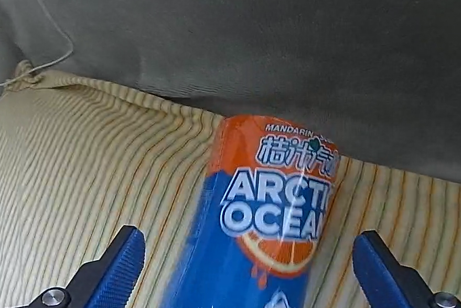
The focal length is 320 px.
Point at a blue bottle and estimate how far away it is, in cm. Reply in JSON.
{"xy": [254, 268], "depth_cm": 11.9}
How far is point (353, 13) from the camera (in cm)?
14.2
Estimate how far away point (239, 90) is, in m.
0.231
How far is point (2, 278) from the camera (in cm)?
22.7
